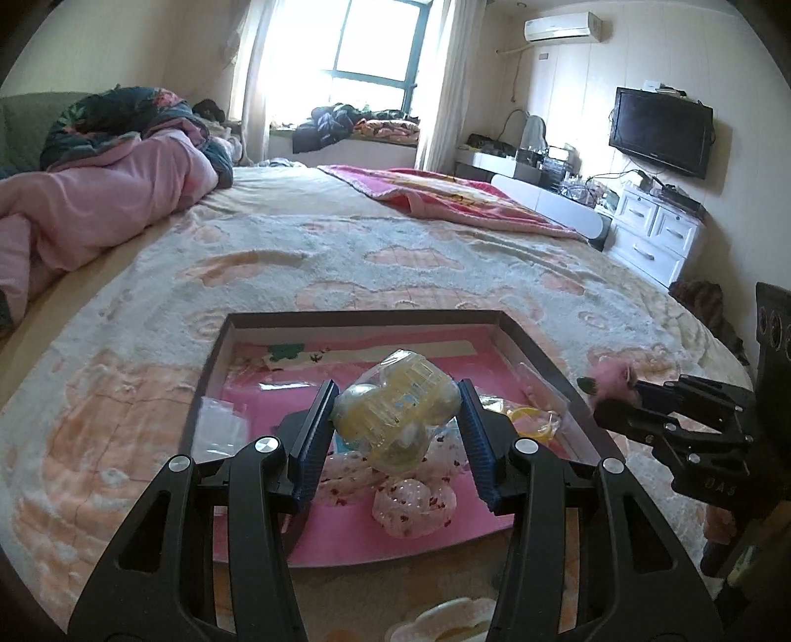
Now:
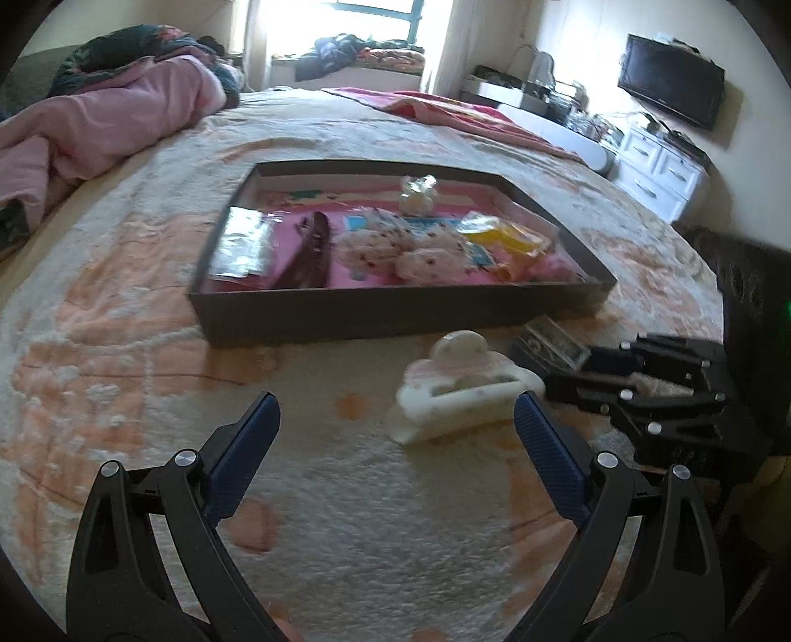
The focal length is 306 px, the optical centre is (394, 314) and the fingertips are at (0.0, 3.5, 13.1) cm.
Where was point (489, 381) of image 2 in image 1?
[470, 631]
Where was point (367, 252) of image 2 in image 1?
[340, 486]
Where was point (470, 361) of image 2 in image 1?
[454, 618]
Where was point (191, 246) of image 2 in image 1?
[167, 424]
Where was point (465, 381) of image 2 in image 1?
[446, 633]
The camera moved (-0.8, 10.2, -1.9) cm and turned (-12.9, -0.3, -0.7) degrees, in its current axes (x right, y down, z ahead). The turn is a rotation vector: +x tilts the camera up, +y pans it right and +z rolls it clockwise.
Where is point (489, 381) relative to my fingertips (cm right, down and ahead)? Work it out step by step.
Same point in image 1: (470, 631)
Lens distortion: too large to triangulate
Depth by eye: about 13.3 cm
Right of the camera: about 4.3 cm
Down from the camera: about 3.1 cm
From the fingertips = (right, down, depth) - fingertips = (4.3, 3.1, 13.3) - (0.0, 3.5, 13.1) = (4.3, -0.4, 0.2) cm
Is that point where the fingertips would close? maybe
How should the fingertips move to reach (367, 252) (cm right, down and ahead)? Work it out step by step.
Same point in image 1: (340, 486)
Lens distortion: too large to triangulate
Depth by eye: about 18.5 cm
Right of the camera = (x - centre x) * depth / focal length = (367 - 394) * 18.5 / 306 = -1.6 cm
Down from the camera = (y - centre y) * depth / focal length = (252 - 314) * 18.5 / 306 = -3.7 cm
From the fingertips = (right, down, depth) - fingertips = (-1.6, -3.7, 18.5) - (0.0, 3.5, 13.1) = (-1.6, -7.2, 5.4) cm
Is that point where the fingertips would close? no
